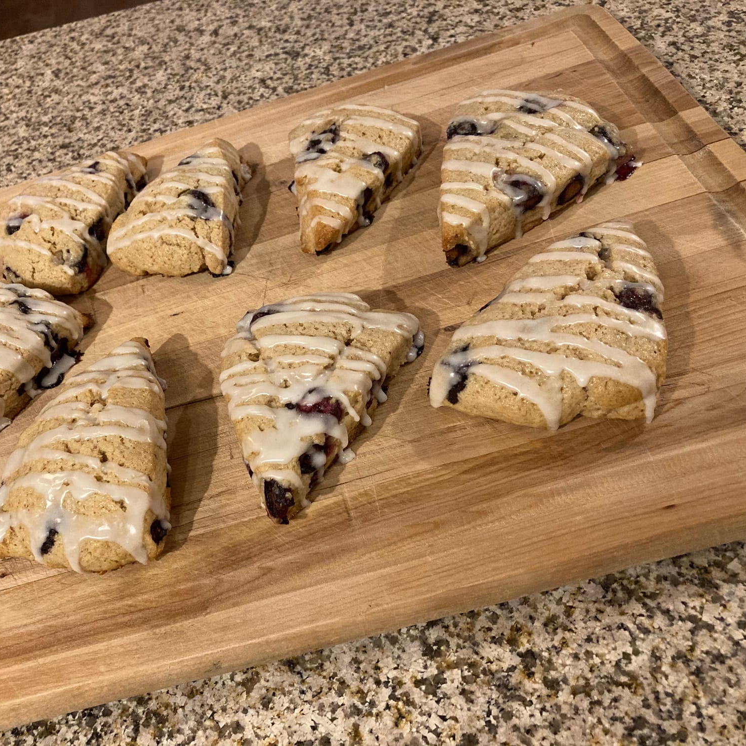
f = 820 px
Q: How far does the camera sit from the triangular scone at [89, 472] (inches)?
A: 12.6in.
